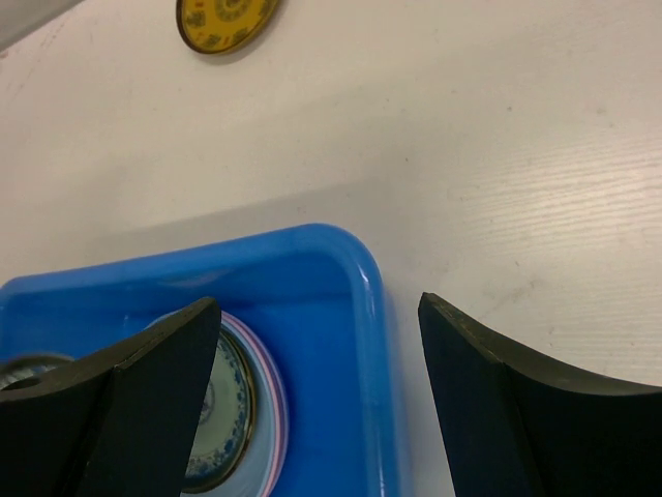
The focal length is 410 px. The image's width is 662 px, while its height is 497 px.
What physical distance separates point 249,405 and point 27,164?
54.6 centimetres

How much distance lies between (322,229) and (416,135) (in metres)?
0.158

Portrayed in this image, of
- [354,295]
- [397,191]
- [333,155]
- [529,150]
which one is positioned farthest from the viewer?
[333,155]

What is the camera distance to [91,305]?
41.1 cm

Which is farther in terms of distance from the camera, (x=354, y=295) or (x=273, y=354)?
(x=273, y=354)

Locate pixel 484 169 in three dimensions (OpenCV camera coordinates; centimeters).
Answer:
(11.8, -6.4, 31.6)

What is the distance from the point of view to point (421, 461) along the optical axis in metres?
0.315

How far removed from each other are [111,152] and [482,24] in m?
0.456

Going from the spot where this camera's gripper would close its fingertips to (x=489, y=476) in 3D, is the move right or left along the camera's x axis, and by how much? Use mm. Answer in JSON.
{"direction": "right", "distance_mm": 38}

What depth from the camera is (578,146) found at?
28.9 centimetres

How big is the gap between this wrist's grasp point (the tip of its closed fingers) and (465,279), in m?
0.197

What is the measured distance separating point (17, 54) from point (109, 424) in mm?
826

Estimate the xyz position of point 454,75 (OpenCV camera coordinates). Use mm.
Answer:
(100, -145, 334)

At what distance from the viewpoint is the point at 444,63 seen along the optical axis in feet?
1.109

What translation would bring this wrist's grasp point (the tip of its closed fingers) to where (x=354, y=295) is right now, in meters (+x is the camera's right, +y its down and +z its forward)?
(0.017, 0.005, 0.073)

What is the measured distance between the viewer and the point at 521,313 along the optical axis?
29.5cm

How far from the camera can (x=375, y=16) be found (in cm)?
37.1

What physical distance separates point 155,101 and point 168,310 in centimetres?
25.5

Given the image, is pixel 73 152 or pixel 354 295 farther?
pixel 73 152

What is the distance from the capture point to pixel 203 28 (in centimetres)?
46.4

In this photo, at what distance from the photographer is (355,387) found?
13.46 inches

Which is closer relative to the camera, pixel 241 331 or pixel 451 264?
pixel 451 264

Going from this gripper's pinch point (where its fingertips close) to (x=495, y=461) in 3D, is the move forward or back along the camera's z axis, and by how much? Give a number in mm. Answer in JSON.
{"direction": "back", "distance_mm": 69}

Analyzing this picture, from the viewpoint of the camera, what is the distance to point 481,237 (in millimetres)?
312

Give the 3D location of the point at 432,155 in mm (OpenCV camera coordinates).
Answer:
(82, -78, 335)

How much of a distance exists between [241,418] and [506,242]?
25.7 cm

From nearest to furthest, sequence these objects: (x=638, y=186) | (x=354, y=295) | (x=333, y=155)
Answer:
(x=354, y=295)
(x=638, y=186)
(x=333, y=155)
